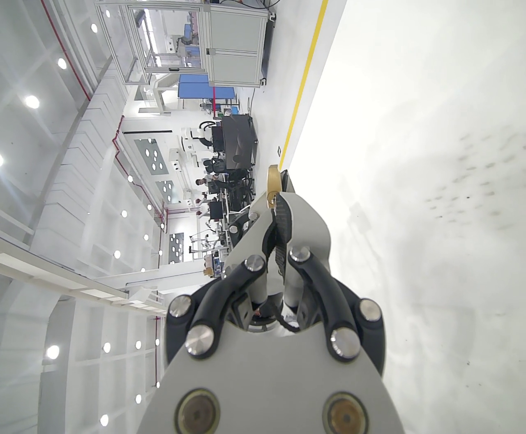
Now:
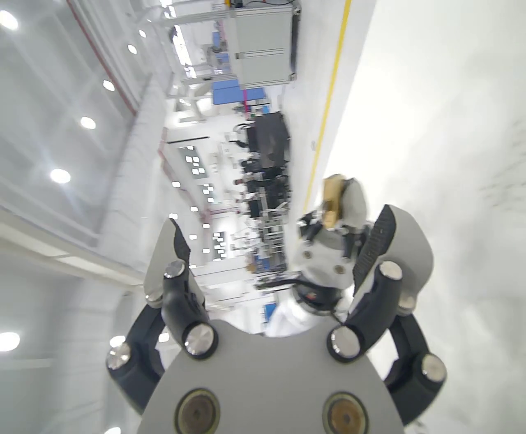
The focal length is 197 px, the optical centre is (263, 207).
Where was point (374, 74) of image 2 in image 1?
[336, 81]
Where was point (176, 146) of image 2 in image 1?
[134, 137]
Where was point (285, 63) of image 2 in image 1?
[257, 67]
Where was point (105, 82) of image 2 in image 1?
[59, 60]
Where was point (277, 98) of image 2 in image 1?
[247, 100]
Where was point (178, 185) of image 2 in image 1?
[132, 179]
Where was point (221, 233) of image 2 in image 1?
[178, 235]
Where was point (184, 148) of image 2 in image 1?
[142, 141]
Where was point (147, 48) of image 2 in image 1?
[110, 28]
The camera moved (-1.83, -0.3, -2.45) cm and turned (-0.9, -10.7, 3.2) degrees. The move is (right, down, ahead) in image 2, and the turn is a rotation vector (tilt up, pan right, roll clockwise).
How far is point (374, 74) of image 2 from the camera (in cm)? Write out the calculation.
In image 1: (336, 81)
Lens distortion: too large to triangulate
Estimated depth ~ 33.1 cm
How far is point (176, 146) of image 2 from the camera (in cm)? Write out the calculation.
In image 1: (134, 137)
Lens distortion: too large to triangulate
Estimated depth ~ 525.8 cm
